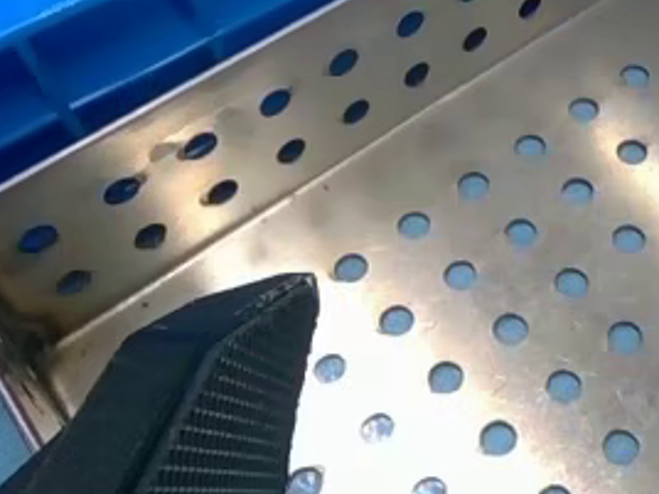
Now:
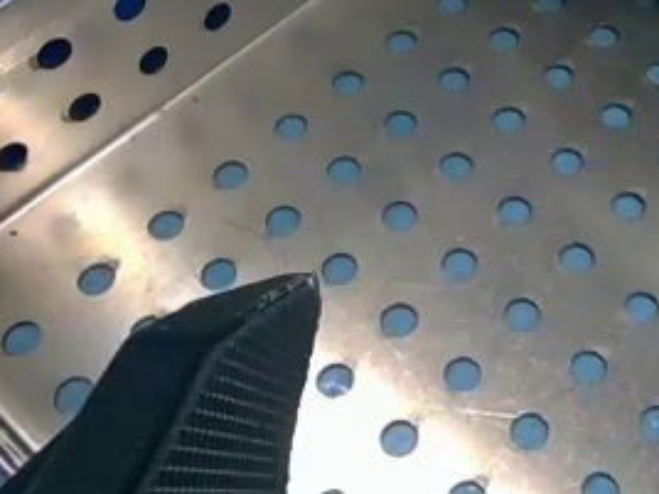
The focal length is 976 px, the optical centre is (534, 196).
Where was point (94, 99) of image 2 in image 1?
[232, 185]
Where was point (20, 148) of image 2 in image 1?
[160, 229]
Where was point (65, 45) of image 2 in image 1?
[211, 138]
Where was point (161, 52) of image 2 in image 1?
[299, 144]
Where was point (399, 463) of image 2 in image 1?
out of view
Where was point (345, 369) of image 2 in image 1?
[441, 482]
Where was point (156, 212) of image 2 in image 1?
hidden
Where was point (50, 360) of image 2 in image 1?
hidden
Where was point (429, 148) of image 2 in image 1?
[546, 261]
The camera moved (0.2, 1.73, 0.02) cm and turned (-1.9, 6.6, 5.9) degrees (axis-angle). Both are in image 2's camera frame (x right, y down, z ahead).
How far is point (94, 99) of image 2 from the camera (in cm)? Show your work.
In image 1: (232, 185)
Lens distortion: small
With the camera's turn undone = (232, 185) rotated by (1.9, -6.6, -5.9) degrees = (102, 190)
Parallax in y = 190 - 99 = 91 px
Pixels from centre = 190 - 196 = -6 px
Depth = (focal length × move down - pixels from centre × move ahead) / parallax = (976 × 1.73 - (-6) × 0.02) / 91 = (1688.48 - (-0.12)) / 91 = 1688.6 / 91 = 18.6 cm
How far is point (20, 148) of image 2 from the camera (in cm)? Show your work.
In image 1: (160, 229)
Lens distortion: small
With the camera's turn undone = (160, 229) rotated by (1.9, -6.6, -5.9) degrees = (29, 244)
Parallax in y = 244 - 148 = 96 px
Pixels from centre = 244 - 196 = 48 px
Depth = (focal length × move down - pixels from centre × move ahead) / parallax = (976 × 1.73 - 48 × 0.02) / 96 = (1688.48 - 0.96) / 96 = 1687.52 / 96 = 17.6 cm
